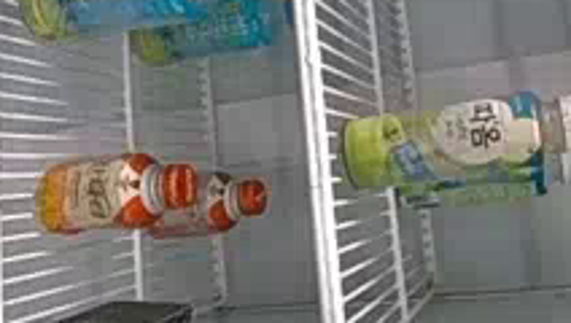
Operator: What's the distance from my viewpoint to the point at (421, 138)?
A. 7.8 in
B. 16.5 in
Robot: B.
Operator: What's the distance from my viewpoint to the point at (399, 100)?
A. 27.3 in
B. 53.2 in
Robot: A.
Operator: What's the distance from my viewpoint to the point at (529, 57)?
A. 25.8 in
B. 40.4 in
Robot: A.
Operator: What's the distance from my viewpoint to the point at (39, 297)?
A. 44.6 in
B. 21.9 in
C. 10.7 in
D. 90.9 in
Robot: B.
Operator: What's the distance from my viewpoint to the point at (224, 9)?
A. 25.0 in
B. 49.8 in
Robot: A.
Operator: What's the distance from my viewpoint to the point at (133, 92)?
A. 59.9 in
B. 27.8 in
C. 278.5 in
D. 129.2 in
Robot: B.
